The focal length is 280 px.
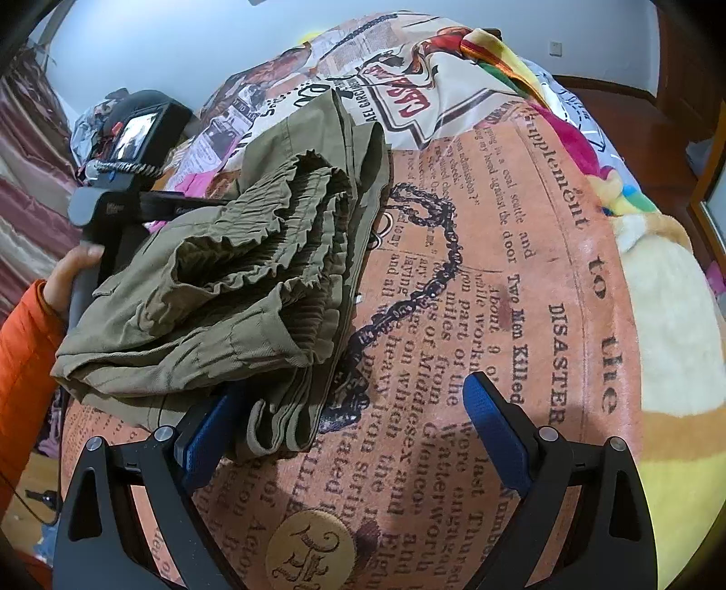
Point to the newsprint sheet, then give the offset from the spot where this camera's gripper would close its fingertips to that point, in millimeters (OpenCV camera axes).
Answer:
(521, 282), offset (93, -47, 10)

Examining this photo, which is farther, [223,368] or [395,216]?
[395,216]

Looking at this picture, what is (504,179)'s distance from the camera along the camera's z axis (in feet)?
0.581

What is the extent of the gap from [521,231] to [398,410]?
0.132 meters

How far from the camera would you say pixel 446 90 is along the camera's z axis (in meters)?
0.216

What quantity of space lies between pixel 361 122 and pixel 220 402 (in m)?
0.301

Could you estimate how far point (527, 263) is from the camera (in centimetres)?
14.1

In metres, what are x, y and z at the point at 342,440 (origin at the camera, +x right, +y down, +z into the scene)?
(-0.005, 0.054, 0.100)

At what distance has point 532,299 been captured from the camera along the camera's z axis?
0.428ft

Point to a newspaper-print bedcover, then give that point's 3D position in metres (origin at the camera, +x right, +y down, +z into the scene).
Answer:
[477, 317], at (0.063, 0.009, 0.135)

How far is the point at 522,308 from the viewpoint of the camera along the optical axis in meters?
0.131

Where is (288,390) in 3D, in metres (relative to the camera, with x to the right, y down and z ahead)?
(-0.027, 0.036, 0.106)

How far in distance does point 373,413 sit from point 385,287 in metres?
0.066

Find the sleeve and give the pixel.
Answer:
[22,363]

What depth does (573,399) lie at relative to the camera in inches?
3.75

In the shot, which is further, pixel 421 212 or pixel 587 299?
pixel 421 212

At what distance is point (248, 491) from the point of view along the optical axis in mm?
85

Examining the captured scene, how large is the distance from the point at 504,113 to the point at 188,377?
29.8 centimetres

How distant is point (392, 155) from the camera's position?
0.831 ft

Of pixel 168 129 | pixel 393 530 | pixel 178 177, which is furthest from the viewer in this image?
pixel 178 177
